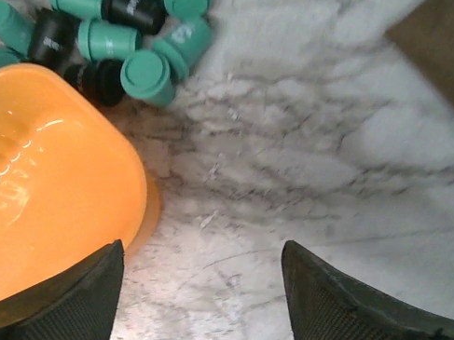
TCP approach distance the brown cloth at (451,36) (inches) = 5.6
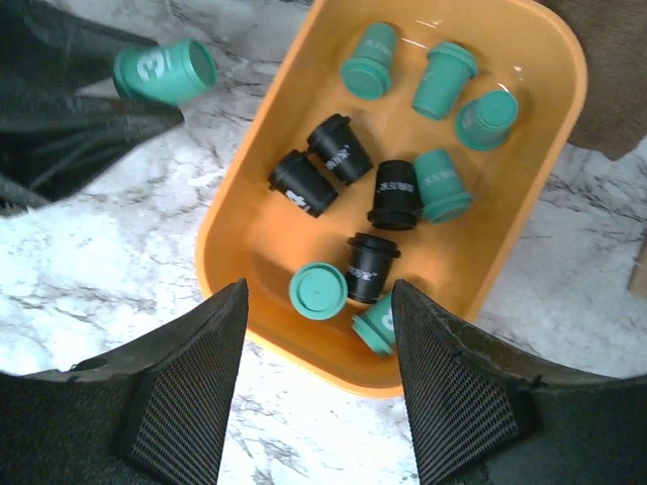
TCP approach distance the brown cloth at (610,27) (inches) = 5.9
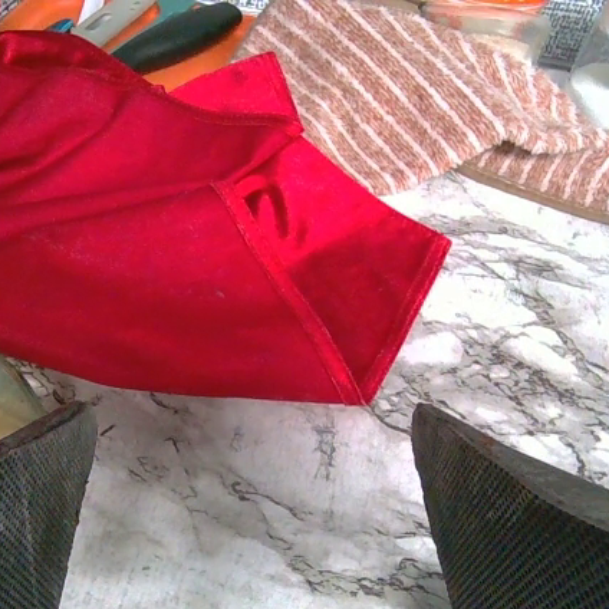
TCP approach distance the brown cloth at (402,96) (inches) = 8.7
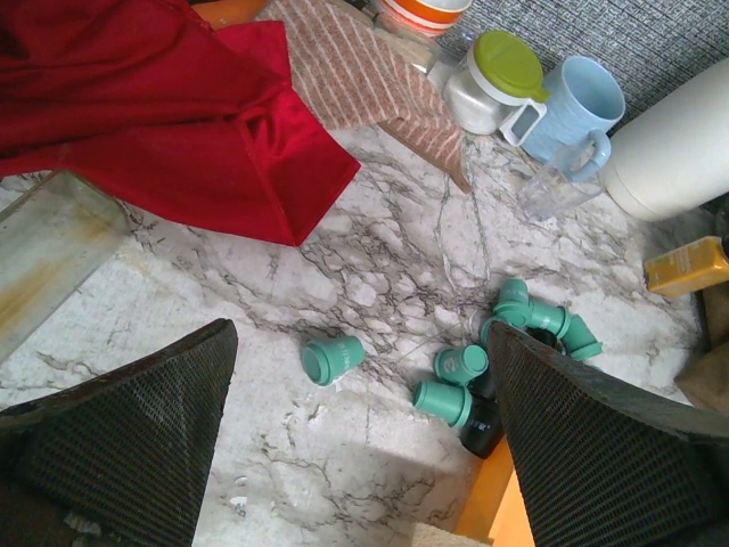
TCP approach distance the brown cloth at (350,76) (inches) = 13.5
